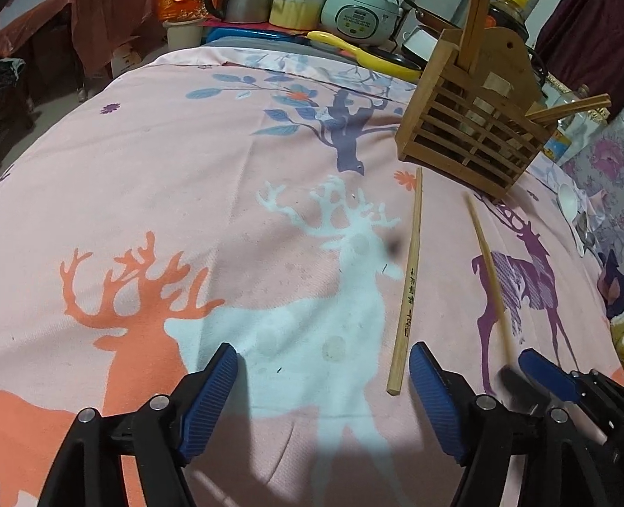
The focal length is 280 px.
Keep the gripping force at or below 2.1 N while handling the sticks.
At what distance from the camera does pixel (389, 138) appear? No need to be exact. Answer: 29 centimeters.
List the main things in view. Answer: Patterned tablecloth, wooden sticks, slatted wooden holder, white spoon, kitchen items, gripper fingers
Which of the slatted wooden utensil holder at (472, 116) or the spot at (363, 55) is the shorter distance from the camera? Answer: The slatted wooden utensil holder.
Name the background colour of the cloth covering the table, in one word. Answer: Pink
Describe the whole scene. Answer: A table is covered with a printed cloth showing deer and a tree in several colours. Two thin wooden sticks lie on it near a tilted slatted wooden holder, with assorted kitchen items along the far edge. Black gripper fingers with blue pads reach in from the bottom.
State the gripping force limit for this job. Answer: The gripping force limit is 2.1 N.
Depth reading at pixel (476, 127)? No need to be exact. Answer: 22 centimeters.
